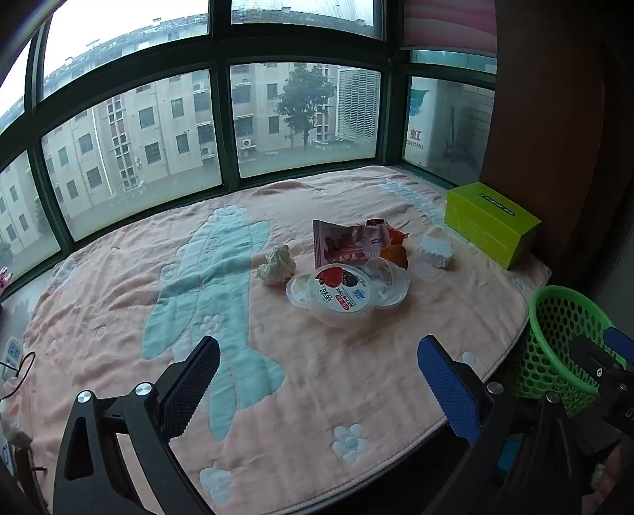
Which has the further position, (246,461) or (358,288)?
(358,288)

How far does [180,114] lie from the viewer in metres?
0.499

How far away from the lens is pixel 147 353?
0.270 meters

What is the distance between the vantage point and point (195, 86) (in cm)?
46.7

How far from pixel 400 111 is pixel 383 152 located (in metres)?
0.192

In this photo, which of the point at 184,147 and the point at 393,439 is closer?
the point at 393,439

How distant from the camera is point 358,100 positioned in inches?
28.59

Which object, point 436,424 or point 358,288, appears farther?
point 358,288

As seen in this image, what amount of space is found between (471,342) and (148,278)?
55.3cm

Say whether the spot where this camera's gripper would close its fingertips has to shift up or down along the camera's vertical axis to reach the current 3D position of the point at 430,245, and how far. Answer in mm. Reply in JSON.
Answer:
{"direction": "up", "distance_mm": 79}

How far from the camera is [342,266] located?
1.090 feet

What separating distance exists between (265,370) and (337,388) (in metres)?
0.087

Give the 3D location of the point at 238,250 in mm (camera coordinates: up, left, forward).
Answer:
(36, 148, 449)

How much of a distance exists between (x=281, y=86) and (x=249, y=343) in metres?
0.710

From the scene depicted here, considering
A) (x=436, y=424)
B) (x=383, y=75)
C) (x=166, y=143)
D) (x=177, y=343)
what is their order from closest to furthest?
(x=436, y=424)
(x=177, y=343)
(x=166, y=143)
(x=383, y=75)

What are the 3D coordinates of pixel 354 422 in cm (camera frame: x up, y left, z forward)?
(-15.9, -4.0, 21.5)

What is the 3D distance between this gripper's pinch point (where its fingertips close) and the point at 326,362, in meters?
0.162

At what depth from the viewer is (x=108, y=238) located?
1.642 ft

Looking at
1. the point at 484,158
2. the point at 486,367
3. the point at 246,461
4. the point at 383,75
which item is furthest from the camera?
the point at 383,75

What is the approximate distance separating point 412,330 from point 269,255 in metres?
0.235

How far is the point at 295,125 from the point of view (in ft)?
2.261

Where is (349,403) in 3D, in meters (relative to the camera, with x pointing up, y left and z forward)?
(-0.144, -0.036, 0.233)

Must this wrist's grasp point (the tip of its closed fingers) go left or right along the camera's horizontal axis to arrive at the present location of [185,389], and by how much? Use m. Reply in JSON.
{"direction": "left", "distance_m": 0.048}

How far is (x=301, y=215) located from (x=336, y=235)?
207 mm

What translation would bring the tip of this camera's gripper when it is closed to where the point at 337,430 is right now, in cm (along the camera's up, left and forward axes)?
(-13.0, -2.2, 7.9)

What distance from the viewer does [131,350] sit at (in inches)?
10.61

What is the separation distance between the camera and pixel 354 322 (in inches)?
12.55
